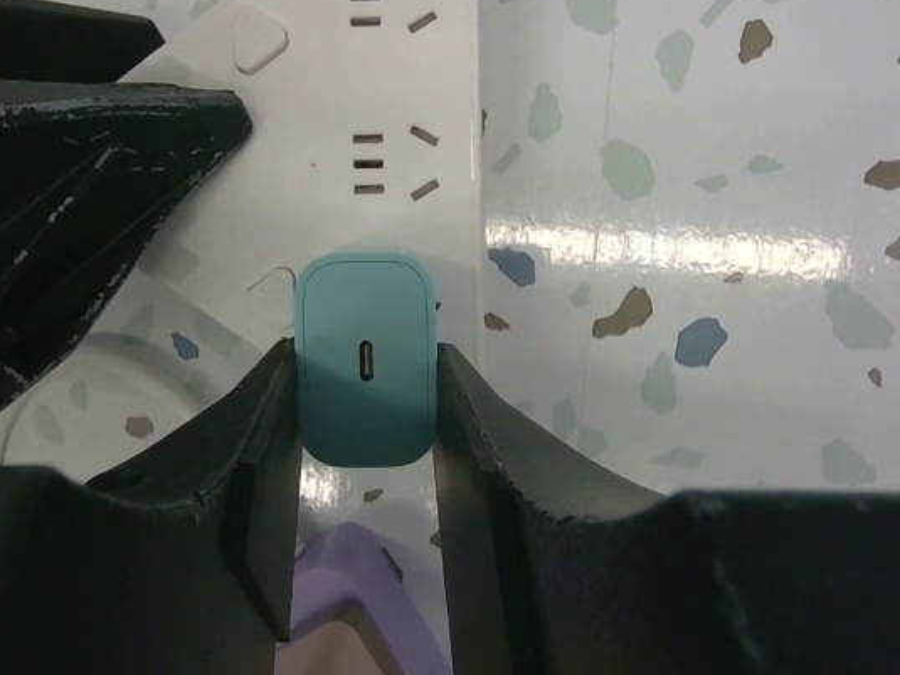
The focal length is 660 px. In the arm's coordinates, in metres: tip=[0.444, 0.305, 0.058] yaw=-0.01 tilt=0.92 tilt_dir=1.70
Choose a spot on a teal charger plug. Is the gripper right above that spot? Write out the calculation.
Teal charger plug: pixel (364, 305)
Where the gripper would land: (368, 360)
Error right in the picture ≈ 0.005 m
Error up in the picture ≈ 0.013 m
Picture right, in the arm's axes = (cos(yaw), sin(yaw)) = (cos(-0.01), sin(-0.01)) = (1.000, -0.010)
Picture up, in the arm's axes = (-sin(yaw), cos(yaw)) = (0.010, 1.000)
Move = error right × picture right + error up × picture up = 0.005 × (1.000, -0.010) + 0.013 × (0.010, 1.000) = (0.005, 0.013) m
Goal = tip + move = (0.444, 0.305) + (0.005, 0.013) = (0.449, 0.318) m
Length of the move = √(0.005² + 0.013²) = 0.014 m
Lined up (within 0.02 m)? 0.014 < 0.02, so yes
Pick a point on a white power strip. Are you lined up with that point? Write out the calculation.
White power strip: pixel (345, 47)
Where the gripper would land: (368, 360)
Error right in the picture ≈ -0.008 m
Error up in the picture ≈ 0.076 m
Picture right, in the arm's axes = (cos(yaw), sin(yaw)) = (cos(-0.01), sin(-0.01)) = (1.000, -0.010)
Picture up, in the arm's axes = (-sin(yaw), cos(yaw)) = (0.010, 1.000)
Move = error right × picture right + error up × picture up = -0.008 × (1.000, -0.010) + 0.076 × (0.010, 1.000) = (-0.007, 0.076) m
Goal = tip + move = (0.444, 0.305) + (-0.007, 0.076) = (0.437, 0.381) m
Length of the move = √((-0.007)² + 0.076²) = 0.076 m
Lined up (within 0.02 m)? 0.076 ≥ 0.02, so no
